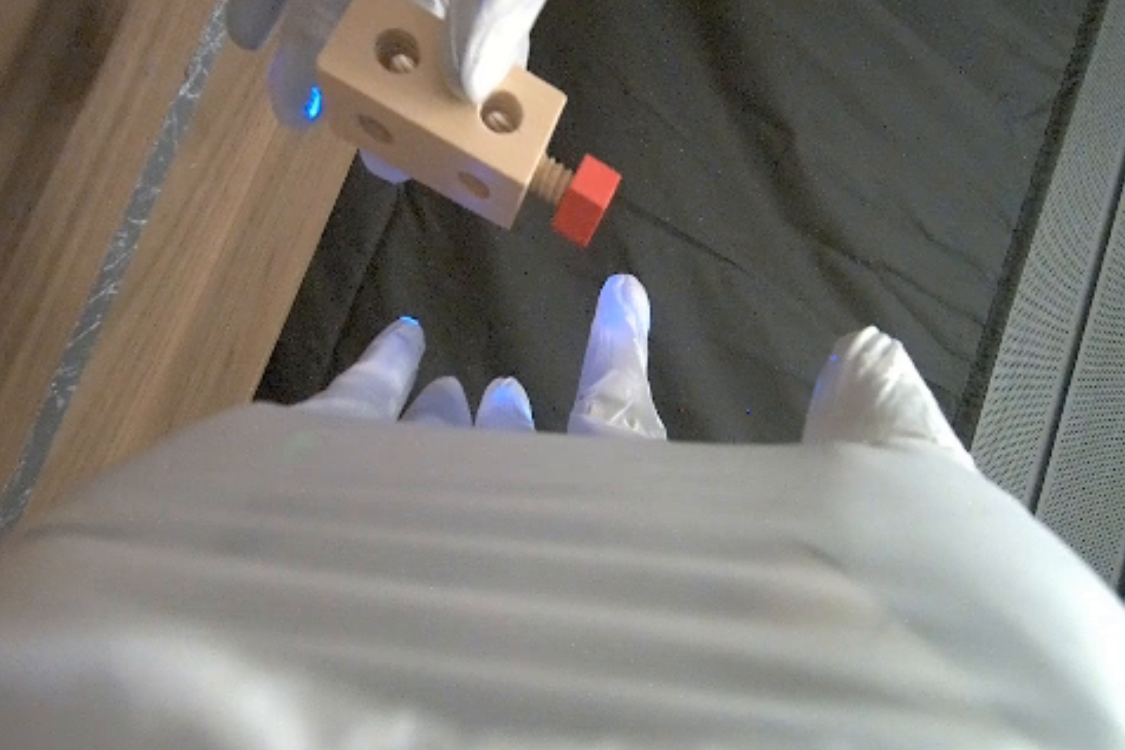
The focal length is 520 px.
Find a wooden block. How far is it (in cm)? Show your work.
Position in the image: (410, 112)
Opposite edges: (328, 41), (536, 162)
Size in the image = sqrt((536 - 328)**2 + (162 - 41)**2) = 241 px
Real size ~ 6.1 cm
Distance = focal length * real size / size in the image = 520 * 6.1 / 241 = 13.2 cm
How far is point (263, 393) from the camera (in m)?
0.51
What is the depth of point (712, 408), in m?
0.62
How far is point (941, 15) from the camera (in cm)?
69.3
